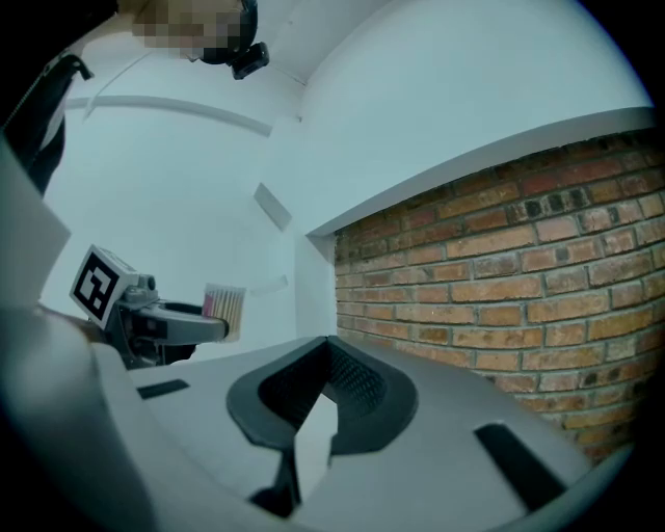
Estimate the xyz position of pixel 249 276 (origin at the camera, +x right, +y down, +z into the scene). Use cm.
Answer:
(-36.5, 6.0, 64.9)

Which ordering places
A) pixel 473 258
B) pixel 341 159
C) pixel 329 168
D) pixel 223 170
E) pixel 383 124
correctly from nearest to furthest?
pixel 473 258
pixel 383 124
pixel 341 159
pixel 329 168
pixel 223 170

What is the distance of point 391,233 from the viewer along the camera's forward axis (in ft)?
1.71

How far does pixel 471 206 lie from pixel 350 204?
347 mm

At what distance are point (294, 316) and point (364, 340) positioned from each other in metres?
0.29

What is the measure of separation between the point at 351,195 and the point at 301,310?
1.562 feet

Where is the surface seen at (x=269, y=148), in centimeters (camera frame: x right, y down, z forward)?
(-32.3, -60.3, 67.3)

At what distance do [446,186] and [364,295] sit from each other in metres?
0.47

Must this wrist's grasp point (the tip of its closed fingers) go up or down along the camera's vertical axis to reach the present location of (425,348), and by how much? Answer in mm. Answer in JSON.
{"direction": "down", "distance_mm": 198}

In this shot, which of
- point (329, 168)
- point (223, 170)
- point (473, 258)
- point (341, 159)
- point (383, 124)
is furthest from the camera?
point (223, 170)

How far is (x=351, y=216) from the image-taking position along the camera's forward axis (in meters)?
0.54

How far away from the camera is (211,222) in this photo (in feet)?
1.88

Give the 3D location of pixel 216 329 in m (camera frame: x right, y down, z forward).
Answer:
(-0.123, 0.071, 0.138)

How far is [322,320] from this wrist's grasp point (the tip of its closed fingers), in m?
0.60

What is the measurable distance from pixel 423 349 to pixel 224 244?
2.749 feet

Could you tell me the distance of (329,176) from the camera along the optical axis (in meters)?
0.55

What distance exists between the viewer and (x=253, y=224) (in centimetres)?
68.9

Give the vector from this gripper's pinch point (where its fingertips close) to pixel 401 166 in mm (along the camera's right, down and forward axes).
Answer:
(179, -291, 223)

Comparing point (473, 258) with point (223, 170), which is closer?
point (473, 258)

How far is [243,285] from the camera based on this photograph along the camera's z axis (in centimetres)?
62.7

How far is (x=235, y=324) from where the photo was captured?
0.580ft

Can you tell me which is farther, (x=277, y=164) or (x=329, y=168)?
(x=277, y=164)

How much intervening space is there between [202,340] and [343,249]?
0.63m

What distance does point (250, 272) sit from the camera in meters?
0.66

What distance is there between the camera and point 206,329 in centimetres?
12.7

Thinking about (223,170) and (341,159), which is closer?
(341,159)

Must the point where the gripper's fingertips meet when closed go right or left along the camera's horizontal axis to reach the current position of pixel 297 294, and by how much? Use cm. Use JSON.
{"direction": "left", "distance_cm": 13.3}
